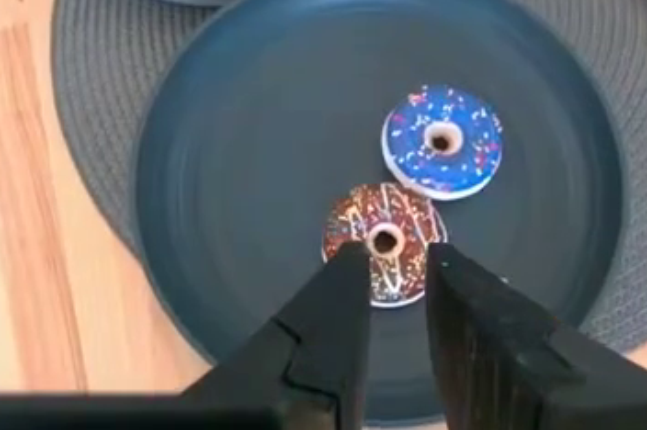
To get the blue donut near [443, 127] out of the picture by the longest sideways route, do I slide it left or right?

left

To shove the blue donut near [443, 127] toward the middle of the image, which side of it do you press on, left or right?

right

